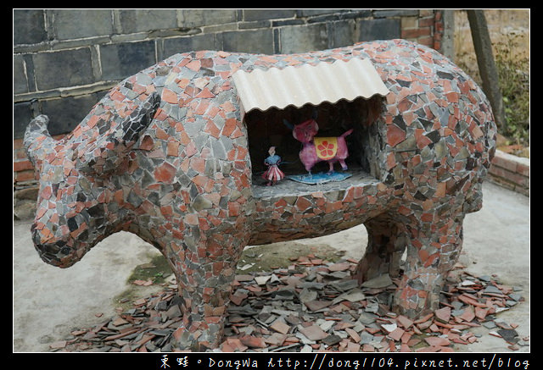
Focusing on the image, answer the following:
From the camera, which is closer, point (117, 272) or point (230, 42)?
point (117, 272)

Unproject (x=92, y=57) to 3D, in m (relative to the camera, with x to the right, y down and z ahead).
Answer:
(-1.83, -1.30, 7.07)

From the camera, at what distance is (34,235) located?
402 centimetres

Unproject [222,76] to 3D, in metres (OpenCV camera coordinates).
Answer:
(-0.29, -0.65, 4.14)

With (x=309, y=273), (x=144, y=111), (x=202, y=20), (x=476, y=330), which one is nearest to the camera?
(x=144, y=111)

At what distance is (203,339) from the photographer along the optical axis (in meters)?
4.43

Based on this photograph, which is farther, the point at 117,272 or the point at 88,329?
the point at 117,272

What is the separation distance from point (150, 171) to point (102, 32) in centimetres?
352

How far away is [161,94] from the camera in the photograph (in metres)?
4.10

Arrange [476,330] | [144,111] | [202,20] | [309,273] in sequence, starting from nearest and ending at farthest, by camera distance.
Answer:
[144,111] → [476,330] → [309,273] → [202,20]

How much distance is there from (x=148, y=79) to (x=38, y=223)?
106cm

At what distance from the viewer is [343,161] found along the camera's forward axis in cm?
445

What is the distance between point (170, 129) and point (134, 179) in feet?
1.22

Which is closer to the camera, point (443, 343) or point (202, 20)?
point (443, 343)

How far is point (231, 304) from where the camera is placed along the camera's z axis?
512 cm

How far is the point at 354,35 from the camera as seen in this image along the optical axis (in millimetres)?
7992

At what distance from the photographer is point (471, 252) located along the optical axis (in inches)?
236

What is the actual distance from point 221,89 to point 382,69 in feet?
3.35

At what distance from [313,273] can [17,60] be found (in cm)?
365

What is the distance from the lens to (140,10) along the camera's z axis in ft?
23.4

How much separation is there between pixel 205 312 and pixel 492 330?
1.95 meters

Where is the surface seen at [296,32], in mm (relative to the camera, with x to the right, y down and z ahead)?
(280, -1711, 7754)

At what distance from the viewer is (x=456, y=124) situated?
14.3 feet
